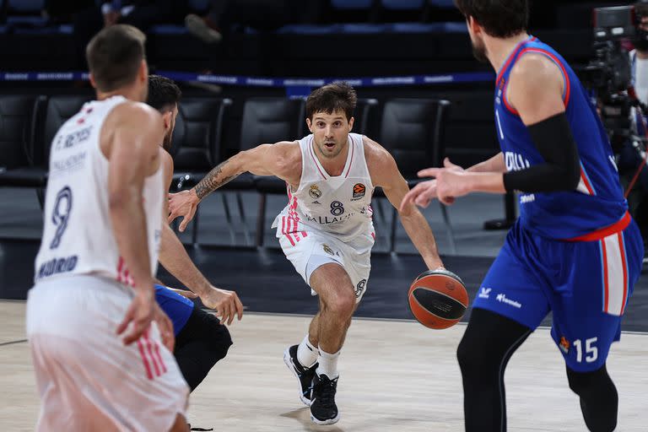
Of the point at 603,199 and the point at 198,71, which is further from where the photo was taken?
the point at 198,71

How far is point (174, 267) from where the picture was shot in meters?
7.46

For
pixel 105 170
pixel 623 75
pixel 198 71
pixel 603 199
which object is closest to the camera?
pixel 105 170

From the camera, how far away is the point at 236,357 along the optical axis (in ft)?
36.9

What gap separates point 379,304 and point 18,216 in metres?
8.47

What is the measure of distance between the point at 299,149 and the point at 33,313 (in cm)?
471

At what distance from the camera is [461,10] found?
6604 mm

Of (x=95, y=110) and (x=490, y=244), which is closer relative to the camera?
(x=95, y=110)

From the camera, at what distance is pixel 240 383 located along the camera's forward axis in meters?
10.3

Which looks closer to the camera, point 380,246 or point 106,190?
point 106,190

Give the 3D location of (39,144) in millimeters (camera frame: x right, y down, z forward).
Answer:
(-2485, -622, 19335)

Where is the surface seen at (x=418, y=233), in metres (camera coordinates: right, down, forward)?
(0.40, 0.07, 9.38)

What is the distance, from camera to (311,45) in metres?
25.5

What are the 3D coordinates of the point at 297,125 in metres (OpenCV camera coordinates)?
(-0.21, -0.73, 17.86)

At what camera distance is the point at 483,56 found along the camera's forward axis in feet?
22.4

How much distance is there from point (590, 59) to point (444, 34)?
2.05m

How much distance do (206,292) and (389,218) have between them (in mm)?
13098

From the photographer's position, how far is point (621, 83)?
49.4 ft

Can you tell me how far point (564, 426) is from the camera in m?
8.78

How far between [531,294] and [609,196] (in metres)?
0.40

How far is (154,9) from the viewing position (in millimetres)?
25854

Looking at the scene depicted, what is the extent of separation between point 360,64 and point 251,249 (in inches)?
308

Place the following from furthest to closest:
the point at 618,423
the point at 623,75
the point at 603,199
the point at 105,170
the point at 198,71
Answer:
the point at 198,71
the point at 623,75
the point at 618,423
the point at 603,199
the point at 105,170
